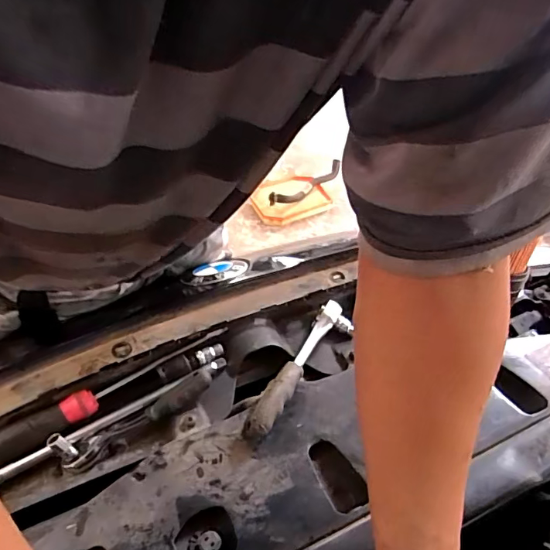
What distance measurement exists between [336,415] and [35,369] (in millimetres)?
299

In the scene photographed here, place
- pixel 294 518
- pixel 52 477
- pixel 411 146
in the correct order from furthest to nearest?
pixel 52 477, pixel 294 518, pixel 411 146

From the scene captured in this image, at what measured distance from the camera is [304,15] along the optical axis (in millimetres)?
199

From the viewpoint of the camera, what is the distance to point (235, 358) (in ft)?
1.59

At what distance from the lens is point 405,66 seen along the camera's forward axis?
0.660 feet

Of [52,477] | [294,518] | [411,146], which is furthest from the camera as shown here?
[52,477]

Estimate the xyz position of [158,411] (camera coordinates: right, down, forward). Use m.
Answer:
(-0.111, 0.137, 0.435)

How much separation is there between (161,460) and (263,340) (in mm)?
166

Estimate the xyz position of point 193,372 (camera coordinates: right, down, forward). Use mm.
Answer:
(-82, 105, 463)

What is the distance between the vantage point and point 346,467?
0.40 metres

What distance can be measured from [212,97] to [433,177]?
0.10 metres

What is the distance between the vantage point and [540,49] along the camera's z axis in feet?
0.60

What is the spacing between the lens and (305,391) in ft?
1.51

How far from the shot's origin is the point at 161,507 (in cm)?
35.8

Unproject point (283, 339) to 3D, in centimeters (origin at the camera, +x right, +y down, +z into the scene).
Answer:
(1.0, 7.9, 50.9)

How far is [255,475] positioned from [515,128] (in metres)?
0.32

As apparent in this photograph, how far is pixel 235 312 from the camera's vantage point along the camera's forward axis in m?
0.52

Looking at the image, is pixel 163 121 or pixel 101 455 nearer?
pixel 163 121

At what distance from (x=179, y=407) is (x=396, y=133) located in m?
0.33

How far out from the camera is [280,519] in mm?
344

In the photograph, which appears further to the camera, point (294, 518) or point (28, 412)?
point (28, 412)

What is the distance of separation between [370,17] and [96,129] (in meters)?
0.12

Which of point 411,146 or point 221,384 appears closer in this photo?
point 411,146
